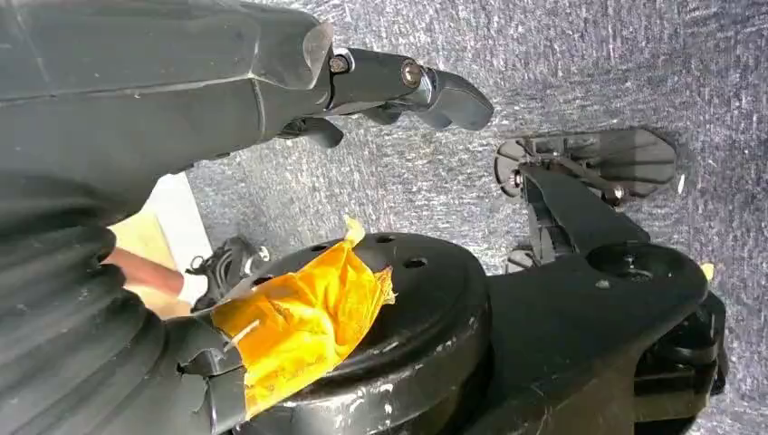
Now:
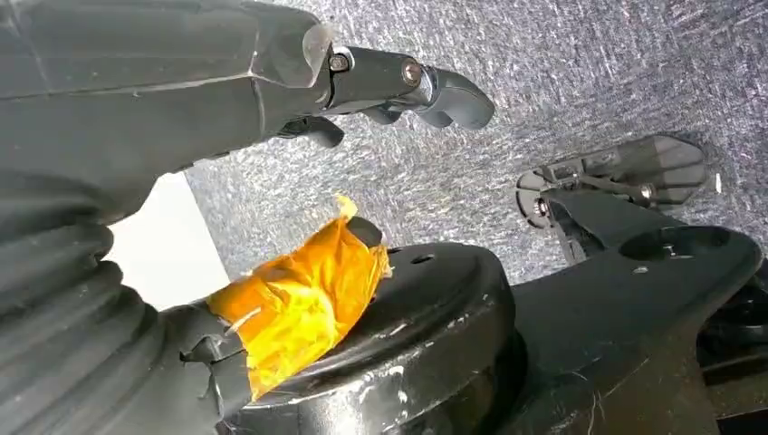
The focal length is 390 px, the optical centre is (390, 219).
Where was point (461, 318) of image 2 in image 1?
[449, 342]
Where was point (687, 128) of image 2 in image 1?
[669, 126]
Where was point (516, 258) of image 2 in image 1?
[483, 220]
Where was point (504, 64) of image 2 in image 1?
[510, 24]
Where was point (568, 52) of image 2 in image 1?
[576, 24]
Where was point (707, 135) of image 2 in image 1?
[684, 137]
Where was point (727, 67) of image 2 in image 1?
[721, 73]
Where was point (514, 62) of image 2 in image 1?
[520, 24]
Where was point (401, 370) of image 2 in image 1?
[391, 387]
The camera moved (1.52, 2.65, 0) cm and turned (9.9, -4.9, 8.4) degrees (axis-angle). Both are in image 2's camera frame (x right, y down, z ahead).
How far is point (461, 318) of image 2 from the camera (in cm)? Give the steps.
In image 1: (449, 342)
Lens distortion: small
Corrected for the turn = (449, 342) rotated by (-9.9, 4.9, -8.4) degrees = (514, 410)
Disparity in y = 410 − 318 = 92 px
Pixels from centre = 410 − 219 = 191 px
Depth = (focal length × move down − pixels from centre × move ahead) / disparity = (390 × 2.65 − 191 × 0) / 92 = (1033.5 − 0) / 92 = 1033.5 / 92 = 11.2 cm
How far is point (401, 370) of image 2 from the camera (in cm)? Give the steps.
In image 1: (391, 387)
Lens distortion: small
Corrected for the turn = (391, 387) rotated by (-9.9, 4.9, -8.4) degrees = (459, 471)
Disparity in y = 471 − 370 = 101 px
Pixels from centre = 471 − 219 = 252 px
Depth = (focal length × move down − pixels from centre × move ahead) / disparity = (390 × 2.65 − 252 × 0) / 101 = (1033.5 − 0) / 101 = 1033.5 / 101 = 10.2 cm
